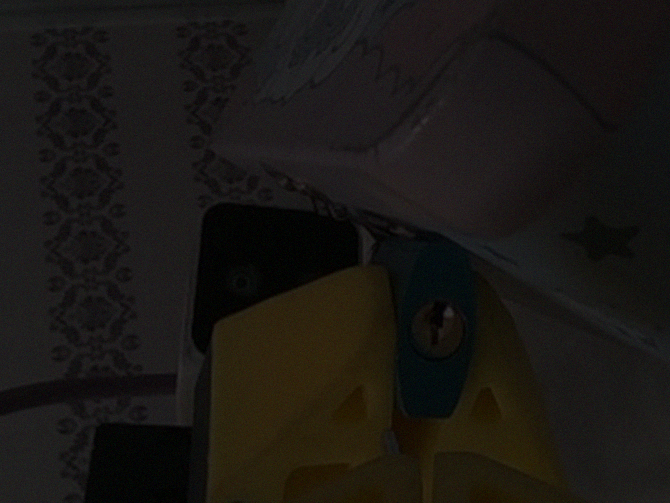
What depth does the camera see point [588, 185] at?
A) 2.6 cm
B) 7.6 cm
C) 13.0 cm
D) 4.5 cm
B

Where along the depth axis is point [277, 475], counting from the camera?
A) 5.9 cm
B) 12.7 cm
B

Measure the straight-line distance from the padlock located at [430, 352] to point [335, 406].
1.5 cm

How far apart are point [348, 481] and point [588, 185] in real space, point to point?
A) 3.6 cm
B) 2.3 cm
A

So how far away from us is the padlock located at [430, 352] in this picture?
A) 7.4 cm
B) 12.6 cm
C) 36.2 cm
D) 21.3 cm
B

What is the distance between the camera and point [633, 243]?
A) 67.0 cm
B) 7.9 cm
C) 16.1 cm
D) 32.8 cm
B

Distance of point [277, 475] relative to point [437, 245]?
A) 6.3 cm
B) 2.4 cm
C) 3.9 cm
C

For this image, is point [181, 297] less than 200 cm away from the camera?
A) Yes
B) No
A

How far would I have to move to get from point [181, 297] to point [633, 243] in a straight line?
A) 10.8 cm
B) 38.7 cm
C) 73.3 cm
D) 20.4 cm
C

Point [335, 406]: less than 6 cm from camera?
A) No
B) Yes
A

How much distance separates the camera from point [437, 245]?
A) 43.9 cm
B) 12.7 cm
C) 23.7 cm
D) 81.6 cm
B

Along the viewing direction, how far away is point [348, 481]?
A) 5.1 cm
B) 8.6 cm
B

